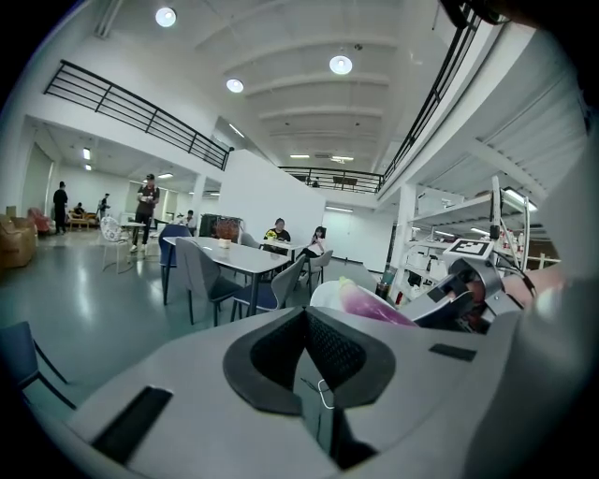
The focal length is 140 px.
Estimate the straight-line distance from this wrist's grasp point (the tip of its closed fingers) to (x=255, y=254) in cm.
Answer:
116.8

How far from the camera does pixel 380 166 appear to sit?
674.1 cm

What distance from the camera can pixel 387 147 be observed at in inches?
181.93

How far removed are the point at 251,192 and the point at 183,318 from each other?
426.1 centimetres

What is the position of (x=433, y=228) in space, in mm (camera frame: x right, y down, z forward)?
(2616, -209, 2208)

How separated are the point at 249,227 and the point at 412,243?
440.9cm

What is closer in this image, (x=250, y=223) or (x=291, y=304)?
(x=291, y=304)

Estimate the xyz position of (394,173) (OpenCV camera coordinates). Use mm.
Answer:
(2235, -1592, 2889)

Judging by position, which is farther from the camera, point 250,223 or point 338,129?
point 338,129

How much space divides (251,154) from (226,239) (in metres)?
4.81

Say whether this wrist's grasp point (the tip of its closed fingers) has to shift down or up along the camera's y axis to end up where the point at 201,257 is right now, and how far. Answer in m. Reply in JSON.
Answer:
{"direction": "down", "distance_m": 0.063}

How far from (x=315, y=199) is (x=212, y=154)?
4.21m

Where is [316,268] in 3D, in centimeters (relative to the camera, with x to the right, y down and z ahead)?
(24.7, 48.1, 231.6)

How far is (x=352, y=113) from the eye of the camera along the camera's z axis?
450.4 cm

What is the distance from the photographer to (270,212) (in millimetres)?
4300

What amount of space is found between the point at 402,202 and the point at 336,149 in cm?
643.8

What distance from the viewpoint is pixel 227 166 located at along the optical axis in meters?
4.96

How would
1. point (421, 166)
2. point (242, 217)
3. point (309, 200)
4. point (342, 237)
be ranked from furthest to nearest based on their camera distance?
point (342, 237), point (242, 217), point (309, 200), point (421, 166)

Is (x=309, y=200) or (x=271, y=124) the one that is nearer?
(x=309, y=200)

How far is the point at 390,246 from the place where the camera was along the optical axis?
6.29 metres

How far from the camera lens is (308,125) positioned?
5799 mm

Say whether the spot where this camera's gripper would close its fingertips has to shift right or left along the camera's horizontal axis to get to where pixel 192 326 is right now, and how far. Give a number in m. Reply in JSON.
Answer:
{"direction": "left", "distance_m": 1.036}

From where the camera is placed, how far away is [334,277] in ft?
11.93

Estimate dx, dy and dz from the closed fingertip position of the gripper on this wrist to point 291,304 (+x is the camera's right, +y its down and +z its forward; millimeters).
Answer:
(-159, 895, 1829)

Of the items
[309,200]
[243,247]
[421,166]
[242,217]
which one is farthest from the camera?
[242,217]

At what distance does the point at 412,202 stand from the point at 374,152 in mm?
5766

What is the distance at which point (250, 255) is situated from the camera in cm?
114.7
